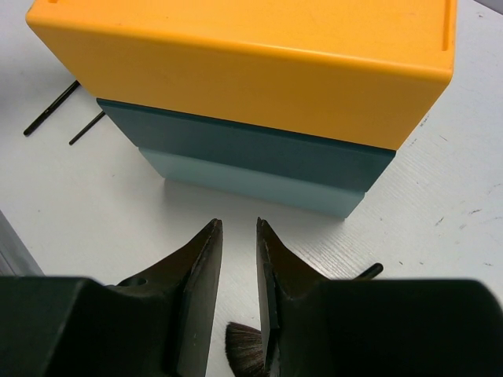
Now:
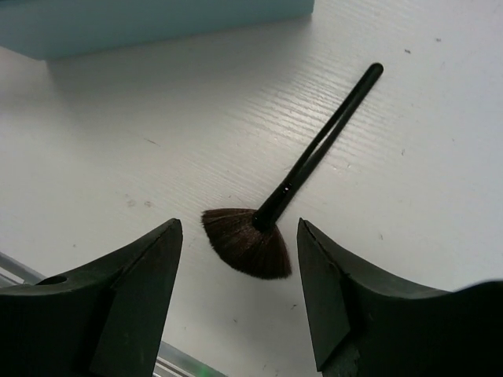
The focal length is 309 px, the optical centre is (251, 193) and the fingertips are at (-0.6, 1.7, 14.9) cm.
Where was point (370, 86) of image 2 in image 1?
[373, 276]
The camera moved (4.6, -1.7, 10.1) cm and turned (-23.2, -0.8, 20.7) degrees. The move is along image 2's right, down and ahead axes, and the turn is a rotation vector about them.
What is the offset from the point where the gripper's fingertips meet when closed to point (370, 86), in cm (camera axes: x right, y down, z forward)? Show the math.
Same point in image 1: (373, 276)
Lens distortion: small, but the point shifts too little to triangulate reliably
Depth: about 22.4 cm
Right of the camera = (x - centre x) * depth / focal length = (370 - 251) * 22.4 / 309 = 8.6 cm
Down from the camera = (y - centre y) * depth / focal length = (86 - 193) * 22.4 / 309 = -7.8 cm
From the fingertips = (right, down, depth) - fingertips = (8.6, -7.8, 22.4) - (-0.6, 1.7, 14.9) = (9.2, -9.5, 7.5) cm
Between the fingers? no
